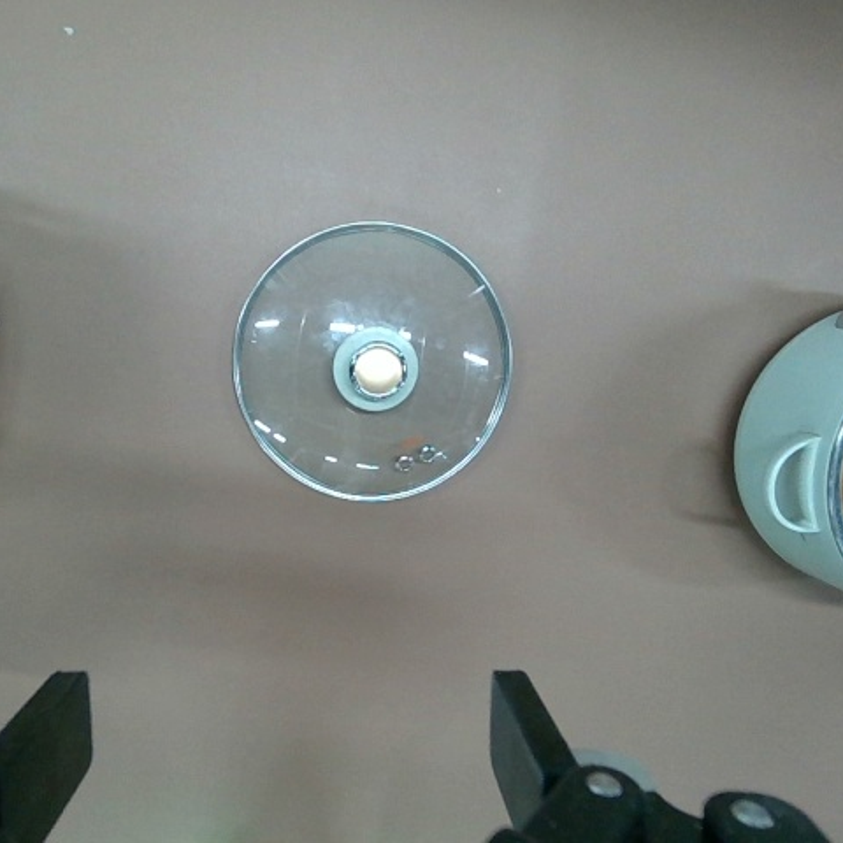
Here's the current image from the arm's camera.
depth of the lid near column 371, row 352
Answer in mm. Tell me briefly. Close to 552 millimetres.
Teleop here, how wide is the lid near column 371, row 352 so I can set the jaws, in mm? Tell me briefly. About 239 millimetres across.
